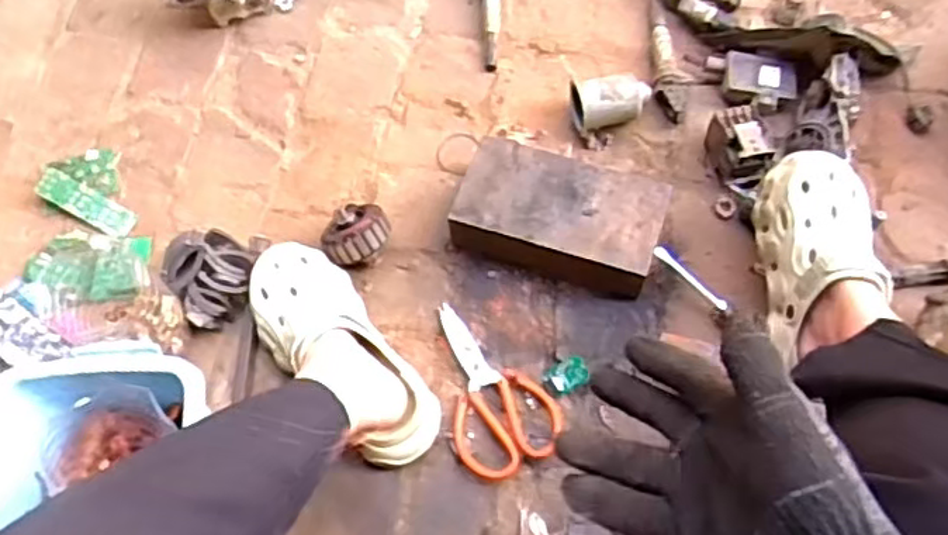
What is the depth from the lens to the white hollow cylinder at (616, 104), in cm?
94.0
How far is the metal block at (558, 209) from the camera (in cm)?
89.0
